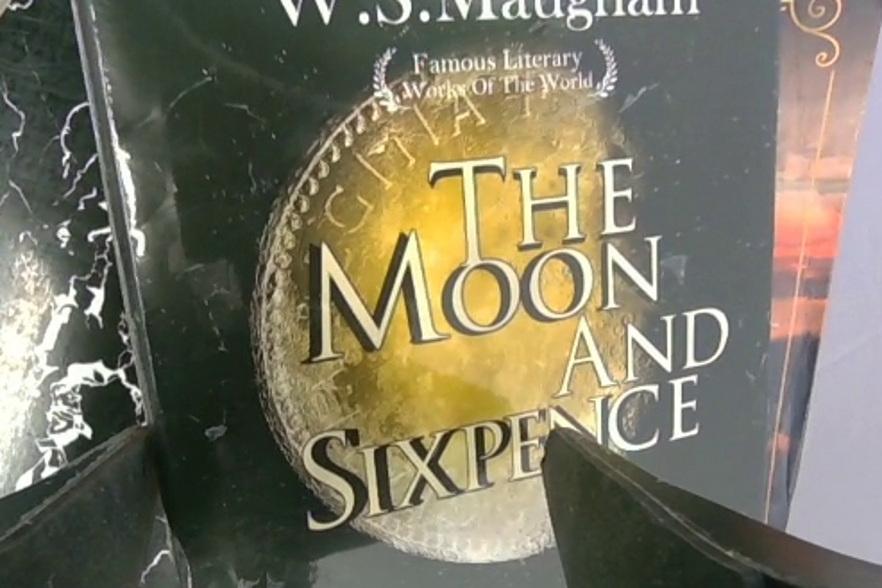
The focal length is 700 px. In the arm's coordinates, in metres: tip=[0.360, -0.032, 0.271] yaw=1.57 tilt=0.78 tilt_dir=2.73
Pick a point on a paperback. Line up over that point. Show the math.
Paperback: pixel (831, 0)
Spot straight below the gripper: (351, 440)
Gap right in the image ≈ 0.121 m
Gap up in the image ≈ 0.098 m
Image right, in the arm's axes = (cos(yaw), sin(yaw)) = (cos(1.57), sin(1.57)) = (0.001, 1.000)
Image up, in the arm's axes = (-sin(yaw), cos(yaw)) = (-1.000, 0.001)
Move = gap right · image right + gap up · image up = 0.121 · (0.001, 1.000) + 0.098 · (-1.000, 0.001) = (-0.098, 0.121) m
New position = tip + move = (0.360, -0.032) + (-0.098, 0.121) = (0.262, 0.089) m
Distance to move = √((-0.098)² + 0.121²) = 0.156 m
Lined up before moving (within 0.02 m)? 0.156 ≥ 0.02, so no
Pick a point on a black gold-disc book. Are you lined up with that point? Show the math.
Black gold-disc book: pixel (437, 167)
Spot straight below the gripper: (351, 440)
Gap right in the image ≈ 0.016 m
Gap up in the image ≈ 0.056 m
Image right, in the arm's axes = (cos(yaw), sin(yaw)) = (cos(1.57), sin(1.57)) = (0.001, 1.000)
Image up, in the arm's axes = (-sin(yaw), cos(yaw)) = (-1.000, 0.001)
Move = gap right · image right + gap up · image up = 0.016 · (0.001, 1.000) + 0.056 · (-1.000, 0.001) = (-0.056, 0.016) m
New position = tip + move = (0.360, -0.032) + (-0.056, 0.016) = (0.304, -0.016) m
Distance to move = √((-0.056)² + 0.016²) = 0.058 m
Lined up (within 0.02 m)? 0.058 ≥ 0.02, so no
